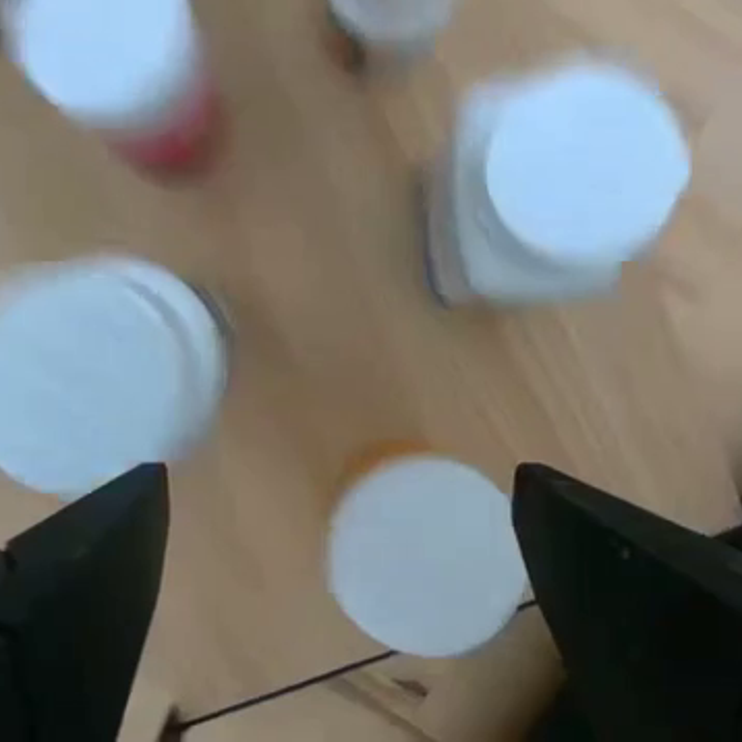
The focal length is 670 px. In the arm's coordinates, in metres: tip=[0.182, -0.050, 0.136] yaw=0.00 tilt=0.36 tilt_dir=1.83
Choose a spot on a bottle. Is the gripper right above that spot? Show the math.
Bottle: at (560, 181)
Going straight down, the gripper lands at: (352, 427)
Gap right in the picture ≈ 0.041 m
Gap up in the picture ≈ 0.057 m
Picture right, in the arm's axes = (cos(yaw), sin(yaw)) = (cos(0.00), sin(0.00)) = (1.000, 0.000)
Picture up, in the arm's axes = (-sin(yaw), cos(yaw)) = (0.000, 1.000)
Move = gap right × picture right + gap up × picture up = 0.041 × (1.000, 0.000) + 0.057 × (0.000, 1.000) = (0.041, 0.057) m
Goal = tip + move = (0.182, -0.050) + (0.041, 0.057) = (0.223, 0.007) m
Distance to move = √(0.041² + 0.057²) = 0.070 m
Lined up (within 0.02 m)? 0.070 ≥ 0.02, so no
